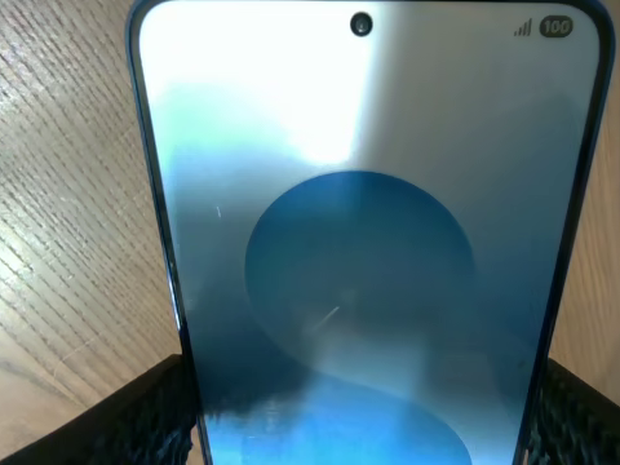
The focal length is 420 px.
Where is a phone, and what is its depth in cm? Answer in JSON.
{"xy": [370, 129], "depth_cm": 7.0}
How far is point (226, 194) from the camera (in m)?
0.075
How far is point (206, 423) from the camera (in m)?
0.093
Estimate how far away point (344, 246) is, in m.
0.078
